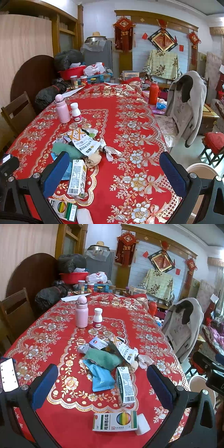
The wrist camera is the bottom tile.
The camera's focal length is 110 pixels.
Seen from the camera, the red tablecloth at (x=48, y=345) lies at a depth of 409 mm.
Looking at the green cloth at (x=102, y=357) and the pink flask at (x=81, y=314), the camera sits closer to the green cloth.
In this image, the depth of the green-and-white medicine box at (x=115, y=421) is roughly 187 mm.
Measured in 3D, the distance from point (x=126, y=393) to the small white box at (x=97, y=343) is 247 mm.
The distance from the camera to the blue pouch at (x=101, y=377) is 301 mm.
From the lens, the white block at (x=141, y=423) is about 188 mm away.
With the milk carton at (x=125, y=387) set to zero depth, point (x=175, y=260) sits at 1853 mm.
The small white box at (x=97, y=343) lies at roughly 440 mm from the camera.
